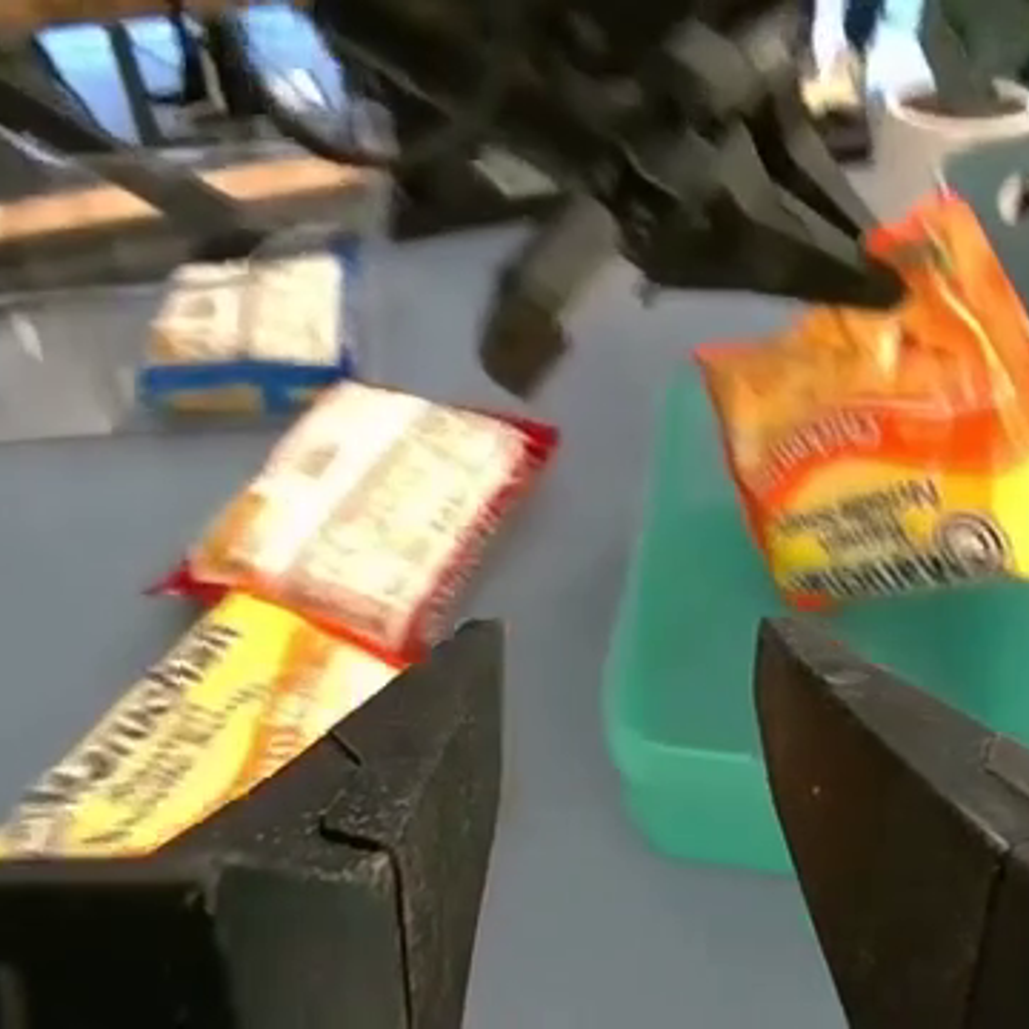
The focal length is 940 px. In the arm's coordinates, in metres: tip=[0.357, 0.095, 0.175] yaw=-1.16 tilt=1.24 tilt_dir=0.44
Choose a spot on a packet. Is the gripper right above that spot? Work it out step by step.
Packet: pixel (921, 484)
Spot straight below the gripper: below the image
Error right in the image ~ 0.091 m
Error up in the image ~ 0.151 m
Image right, in the arm's axes = (cos(yaw), sin(yaw)) = (cos(-1.16), sin(-1.16)) = (0.399, -0.917)
Image up, in the arm's axes = (-sin(yaw), cos(yaw)) = (0.917, 0.399)
Move = error right * image right + error up * image up = 0.091 * (0.399, -0.917) + 0.151 * (0.917, 0.399) = (0.175, -0.023) m
Goal = tip + move = (0.357, 0.095) + (0.175, -0.023) = (0.532, 0.072) m
Distance to move = sqrt(0.175**2 + (-0.023)**2) = 0.177 m
Lined up (within 0.02 m)? 0.177 >= 0.02, so no
